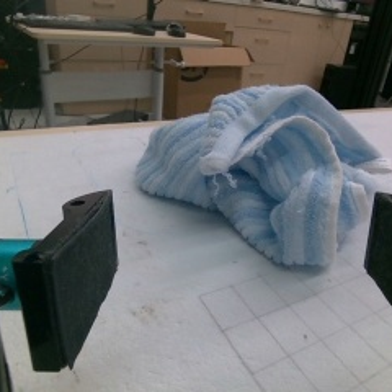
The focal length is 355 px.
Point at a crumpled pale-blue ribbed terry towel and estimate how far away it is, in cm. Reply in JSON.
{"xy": [265, 185], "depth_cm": 22.3}
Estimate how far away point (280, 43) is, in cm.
262.1
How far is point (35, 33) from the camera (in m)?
1.251
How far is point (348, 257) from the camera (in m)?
0.222
